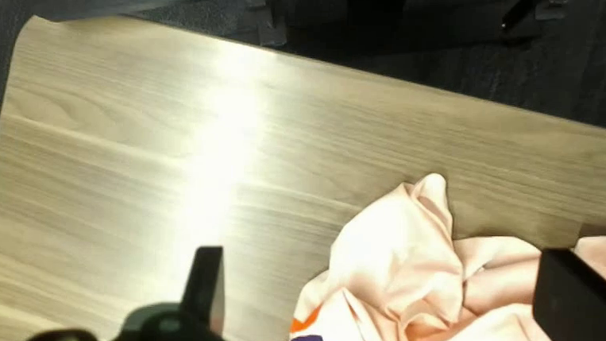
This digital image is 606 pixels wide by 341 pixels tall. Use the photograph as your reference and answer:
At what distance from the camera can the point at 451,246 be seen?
443 mm

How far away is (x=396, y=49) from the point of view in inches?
45.32

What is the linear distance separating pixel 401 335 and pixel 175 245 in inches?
7.89

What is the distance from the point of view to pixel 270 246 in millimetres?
483

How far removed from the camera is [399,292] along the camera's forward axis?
449mm

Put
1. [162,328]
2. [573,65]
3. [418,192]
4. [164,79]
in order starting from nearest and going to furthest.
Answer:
[162,328] → [418,192] → [164,79] → [573,65]

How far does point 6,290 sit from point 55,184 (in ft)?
0.355

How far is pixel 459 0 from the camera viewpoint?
1.160 metres

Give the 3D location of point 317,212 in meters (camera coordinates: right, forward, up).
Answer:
(0.011, 0.478, -0.035)

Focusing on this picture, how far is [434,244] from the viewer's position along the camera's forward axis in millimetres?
443

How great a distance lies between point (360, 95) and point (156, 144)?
0.176 metres

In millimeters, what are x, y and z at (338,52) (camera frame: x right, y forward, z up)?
(66, 1116, 224)

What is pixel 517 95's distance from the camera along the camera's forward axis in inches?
45.54

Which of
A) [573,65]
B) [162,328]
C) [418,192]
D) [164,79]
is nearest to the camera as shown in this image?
[162,328]

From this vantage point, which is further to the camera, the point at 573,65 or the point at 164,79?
the point at 573,65

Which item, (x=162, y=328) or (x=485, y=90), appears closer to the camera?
(x=162, y=328)

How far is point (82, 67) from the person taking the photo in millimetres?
493

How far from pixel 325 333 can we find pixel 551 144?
22.6 centimetres

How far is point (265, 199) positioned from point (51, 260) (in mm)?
201

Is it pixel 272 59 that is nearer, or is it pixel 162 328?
pixel 162 328

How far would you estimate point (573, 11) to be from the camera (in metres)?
1.138

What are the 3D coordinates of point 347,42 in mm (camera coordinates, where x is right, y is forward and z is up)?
(83, 1126, 244)

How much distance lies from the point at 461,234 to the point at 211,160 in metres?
0.211
